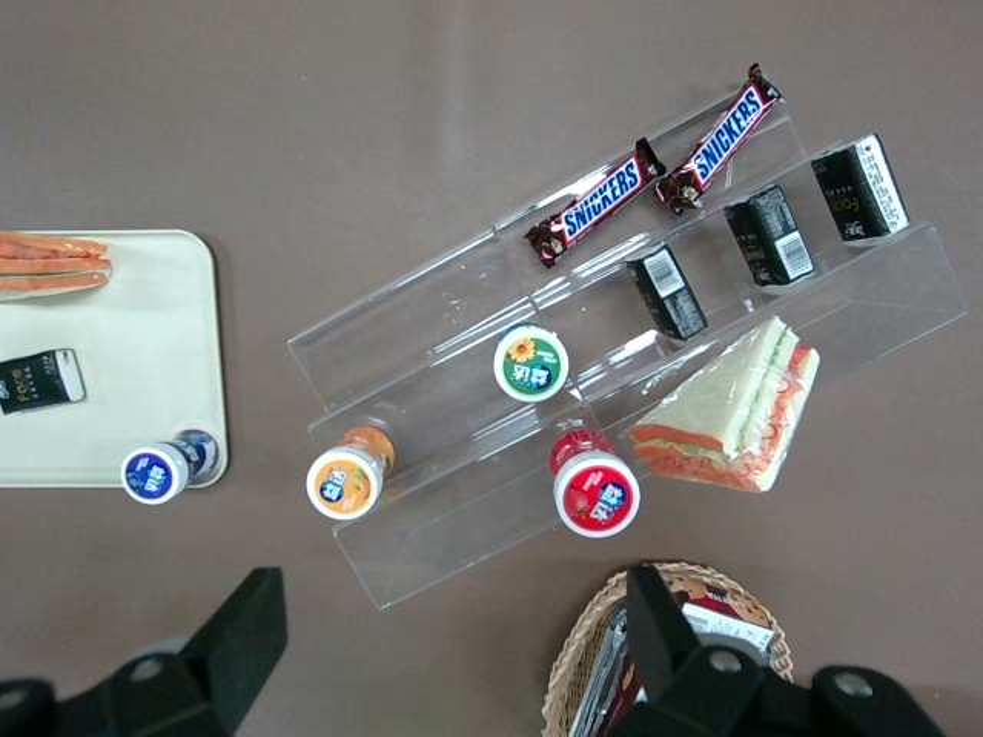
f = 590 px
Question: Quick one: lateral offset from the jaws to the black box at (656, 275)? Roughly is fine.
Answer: Right by 13 centimetres.

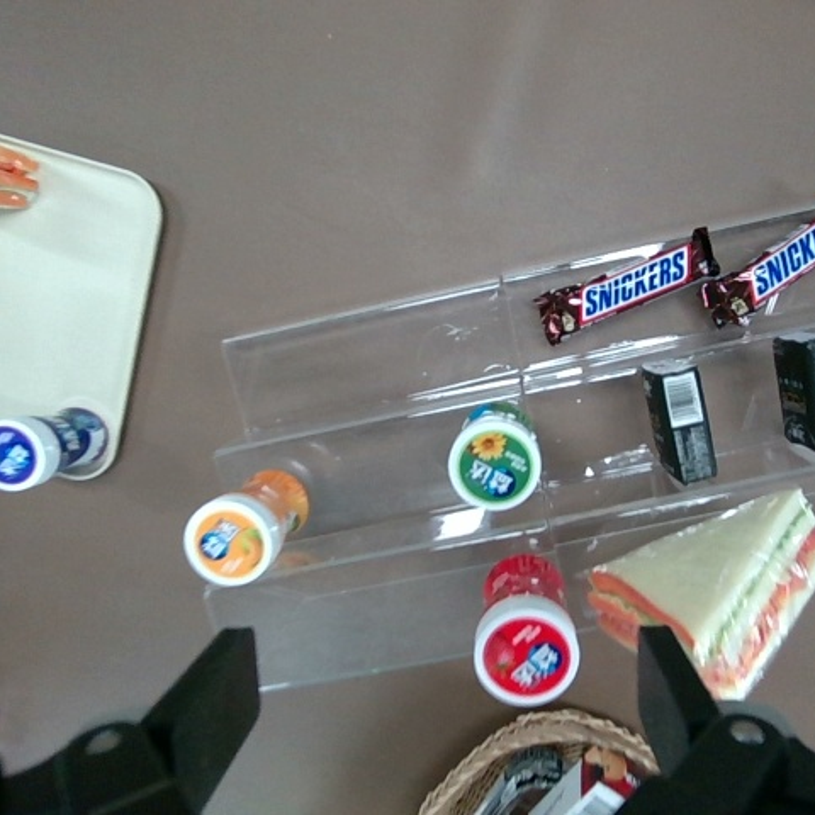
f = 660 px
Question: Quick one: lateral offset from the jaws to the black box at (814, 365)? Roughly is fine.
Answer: Right by 21 centimetres.

